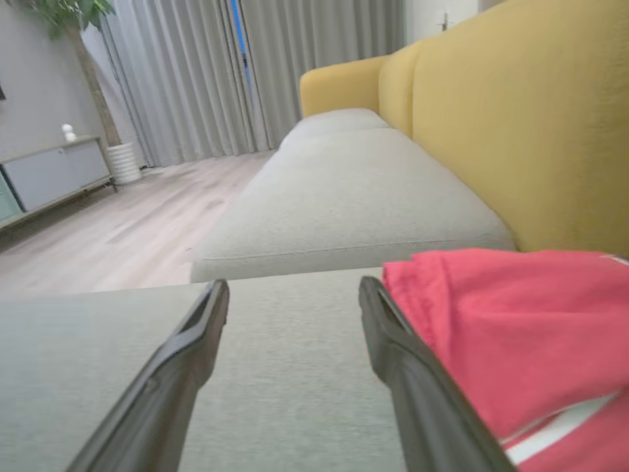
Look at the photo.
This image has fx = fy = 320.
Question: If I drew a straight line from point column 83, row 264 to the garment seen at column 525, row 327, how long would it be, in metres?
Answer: The distance is about 1.734 metres.

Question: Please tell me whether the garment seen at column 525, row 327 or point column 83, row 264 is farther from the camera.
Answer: Point column 83, row 264.

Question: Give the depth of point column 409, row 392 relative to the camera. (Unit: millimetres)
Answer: I'd estimate 68 millimetres.

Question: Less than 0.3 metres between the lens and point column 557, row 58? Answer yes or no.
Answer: no

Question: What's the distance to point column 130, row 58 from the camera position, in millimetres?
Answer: Depth: 3257 millimetres.

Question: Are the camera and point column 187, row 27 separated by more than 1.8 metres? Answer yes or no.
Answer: yes

